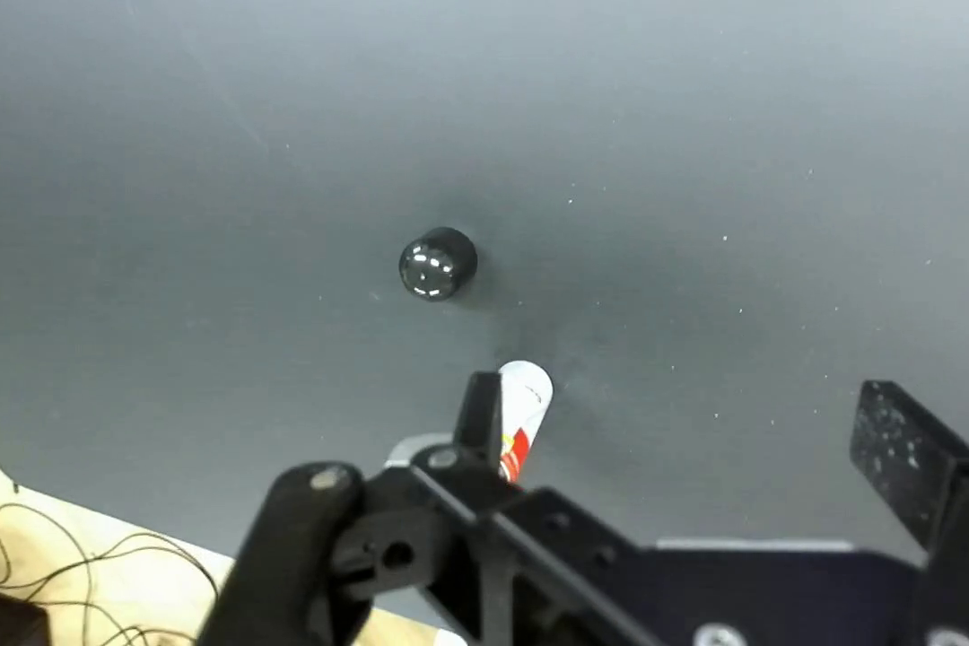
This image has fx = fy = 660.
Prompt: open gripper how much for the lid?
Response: Approximately 6.4 centimetres.

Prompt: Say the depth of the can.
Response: It's 52.4 centimetres away.

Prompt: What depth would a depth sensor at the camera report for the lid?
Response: About 50.4 centimetres.

